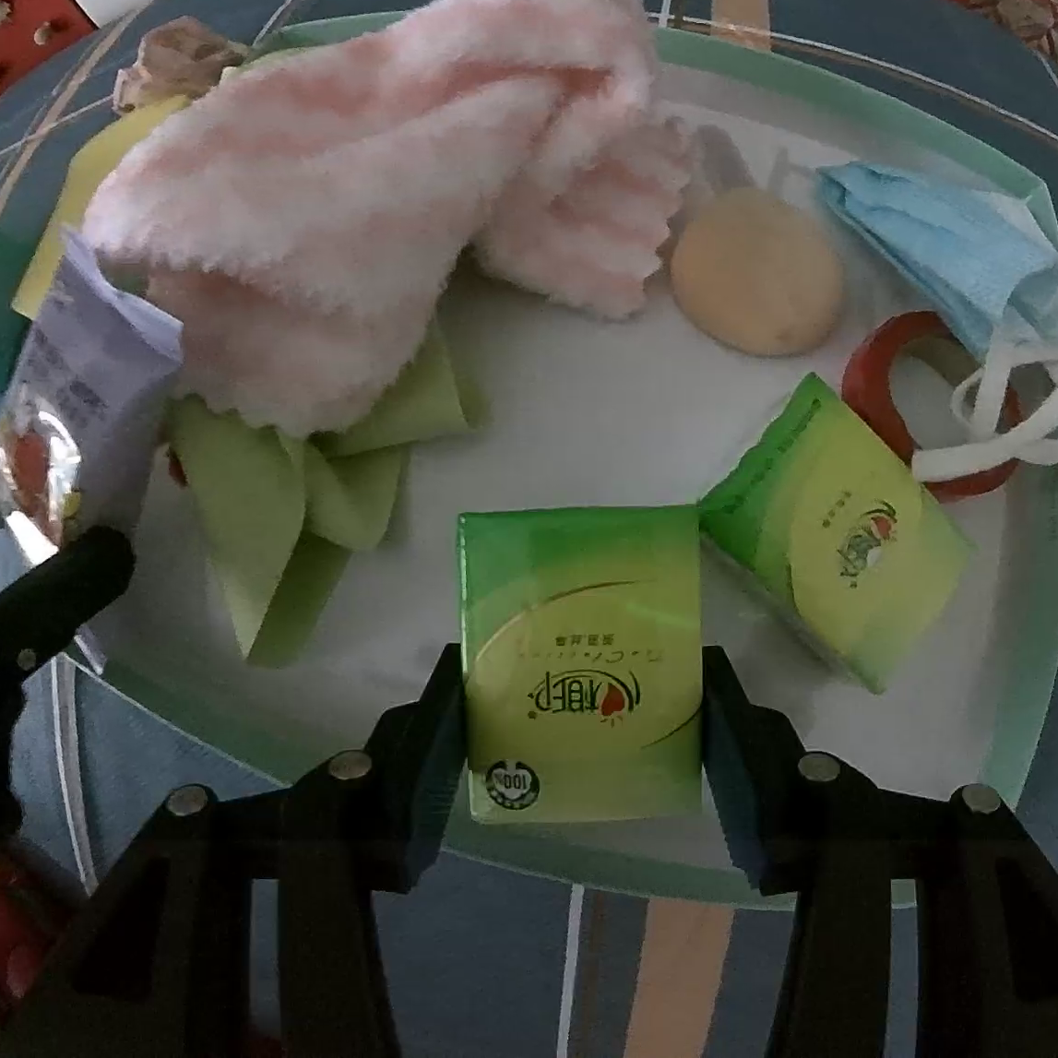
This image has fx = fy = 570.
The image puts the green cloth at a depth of 12.4 centimetres.
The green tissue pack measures 4.8 centimetres across.
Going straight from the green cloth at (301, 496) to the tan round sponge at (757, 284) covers 12.9 centimetres.
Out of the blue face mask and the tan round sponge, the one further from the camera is the tan round sponge.
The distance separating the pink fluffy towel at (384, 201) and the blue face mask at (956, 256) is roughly 12.4 centimetres.
